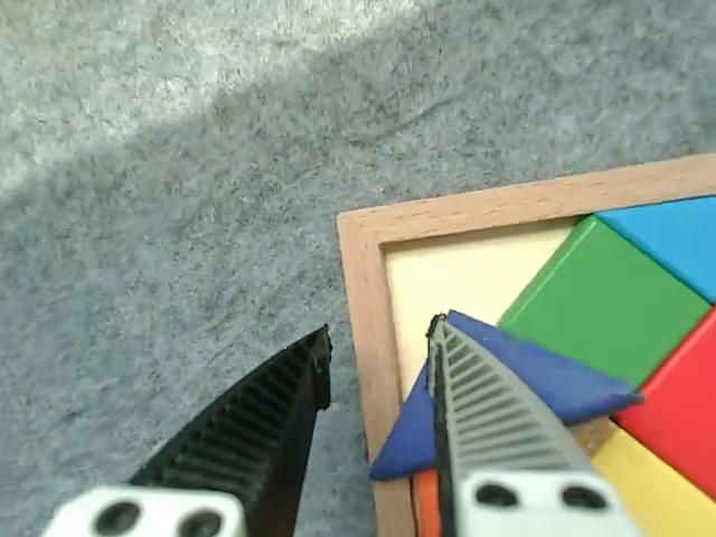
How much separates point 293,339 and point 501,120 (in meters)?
0.08

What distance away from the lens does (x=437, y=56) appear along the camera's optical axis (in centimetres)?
13.5

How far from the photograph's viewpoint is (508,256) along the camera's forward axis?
0.13 metres

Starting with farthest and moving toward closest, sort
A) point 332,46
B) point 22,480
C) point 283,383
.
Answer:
1. point 22,480
2. point 332,46
3. point 283,383

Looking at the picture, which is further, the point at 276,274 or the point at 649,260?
the point at 276,274

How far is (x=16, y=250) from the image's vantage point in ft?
0.52

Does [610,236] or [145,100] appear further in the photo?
[145,100]

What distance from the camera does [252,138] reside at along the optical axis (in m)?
0.14

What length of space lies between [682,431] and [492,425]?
0.209 ft

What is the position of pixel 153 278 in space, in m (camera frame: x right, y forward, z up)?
(-0.061, 0.151, -0.003)

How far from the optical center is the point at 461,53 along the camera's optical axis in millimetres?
134

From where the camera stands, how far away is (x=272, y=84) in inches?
5.61

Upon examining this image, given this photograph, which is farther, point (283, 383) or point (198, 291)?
point (198, 291)

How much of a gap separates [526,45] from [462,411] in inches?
3.75

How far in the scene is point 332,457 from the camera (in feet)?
0.48

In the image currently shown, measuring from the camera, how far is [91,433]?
158mm

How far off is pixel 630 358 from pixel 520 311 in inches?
1.09

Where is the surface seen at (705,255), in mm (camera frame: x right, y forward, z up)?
(82, 119, 3)

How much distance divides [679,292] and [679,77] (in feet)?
0.18

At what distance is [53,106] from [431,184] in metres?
0.12

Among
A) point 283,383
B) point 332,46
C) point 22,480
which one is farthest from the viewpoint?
point 22,480

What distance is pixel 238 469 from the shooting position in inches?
3.31

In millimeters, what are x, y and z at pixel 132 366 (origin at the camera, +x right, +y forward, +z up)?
(-68, 154, -29)
